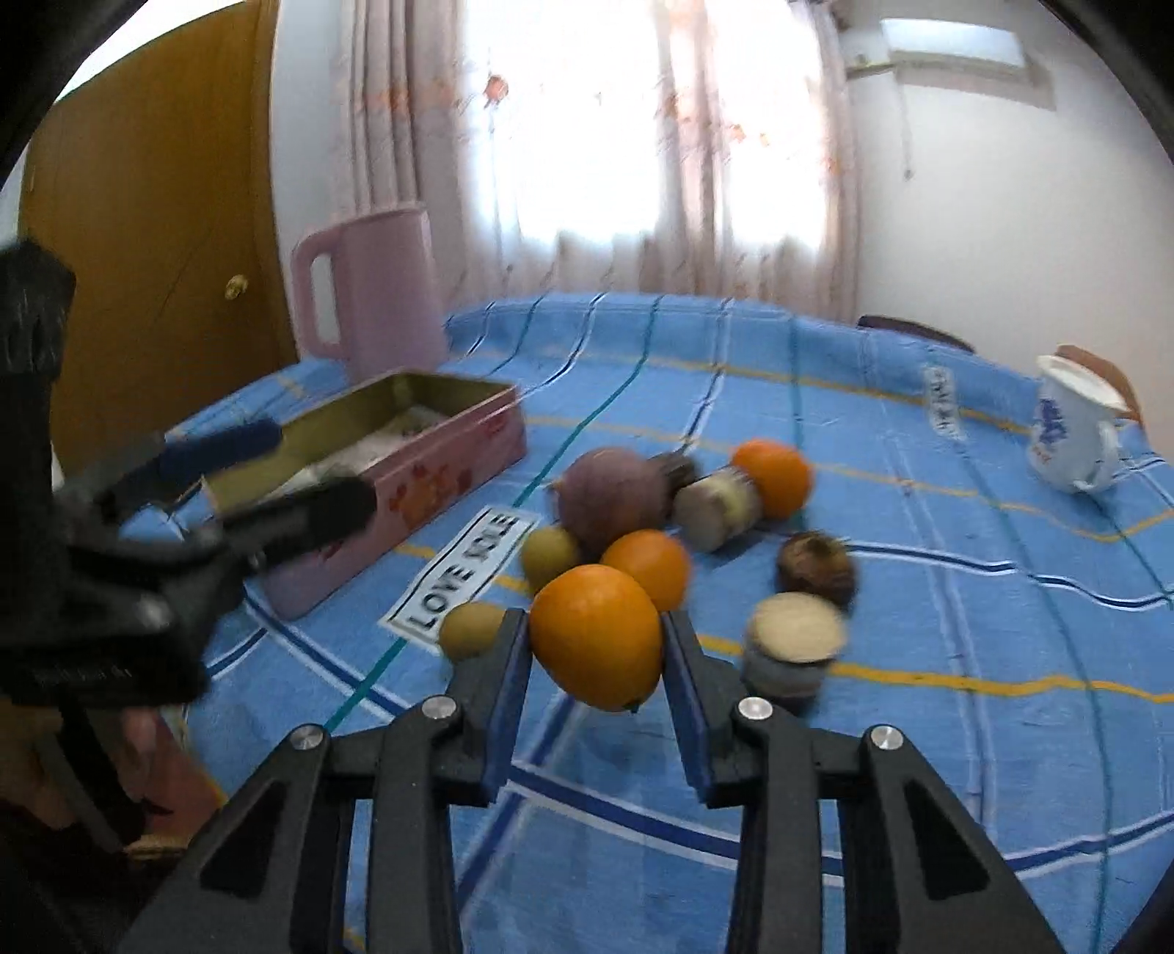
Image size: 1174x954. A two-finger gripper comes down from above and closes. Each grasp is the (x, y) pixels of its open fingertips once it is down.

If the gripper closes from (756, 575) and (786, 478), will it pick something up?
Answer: No

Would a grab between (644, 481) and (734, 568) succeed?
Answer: No

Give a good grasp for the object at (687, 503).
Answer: [[717, 463], [803, 542]]

